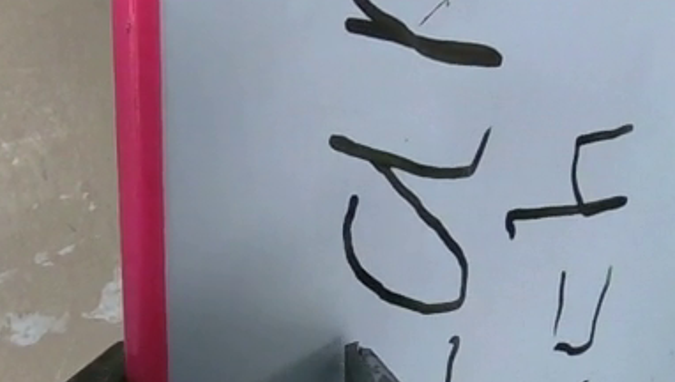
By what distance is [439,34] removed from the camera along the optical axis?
0.160 m

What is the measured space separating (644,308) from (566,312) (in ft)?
0.169

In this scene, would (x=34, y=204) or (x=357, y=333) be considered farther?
(x=34, y=204)

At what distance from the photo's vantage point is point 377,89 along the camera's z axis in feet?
0.493

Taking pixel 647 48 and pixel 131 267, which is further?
pixel 647 48

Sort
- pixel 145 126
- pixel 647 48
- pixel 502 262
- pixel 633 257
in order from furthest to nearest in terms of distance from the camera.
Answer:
pixel 633 257
pixel 647 48
pixel 502 262
pixel 145 126

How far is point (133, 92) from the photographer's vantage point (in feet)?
0.369

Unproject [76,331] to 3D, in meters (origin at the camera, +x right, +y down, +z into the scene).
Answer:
(-0.108, 0.058, 0.304)

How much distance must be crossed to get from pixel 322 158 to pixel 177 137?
0.032 metres

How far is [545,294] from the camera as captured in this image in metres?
0.211

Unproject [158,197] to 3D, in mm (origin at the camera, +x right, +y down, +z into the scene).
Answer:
(-28, 1, 118)

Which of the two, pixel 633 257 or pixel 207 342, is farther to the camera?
pixel 633 257

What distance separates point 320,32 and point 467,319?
84mm

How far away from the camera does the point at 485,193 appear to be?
0.182 metres

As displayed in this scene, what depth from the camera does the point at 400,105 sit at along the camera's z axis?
15.6 centimetres

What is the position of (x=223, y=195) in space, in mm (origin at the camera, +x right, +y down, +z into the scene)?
(-20, 1, 128)

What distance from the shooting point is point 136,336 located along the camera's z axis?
121 millimetres

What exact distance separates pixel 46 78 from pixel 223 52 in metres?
0.185

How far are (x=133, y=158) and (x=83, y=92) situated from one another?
18.6 cm

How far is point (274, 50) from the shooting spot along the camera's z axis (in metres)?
0.131

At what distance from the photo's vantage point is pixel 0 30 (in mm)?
276

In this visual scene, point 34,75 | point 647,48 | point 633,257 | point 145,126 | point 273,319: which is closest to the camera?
point 145,126

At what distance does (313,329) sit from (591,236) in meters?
0.108
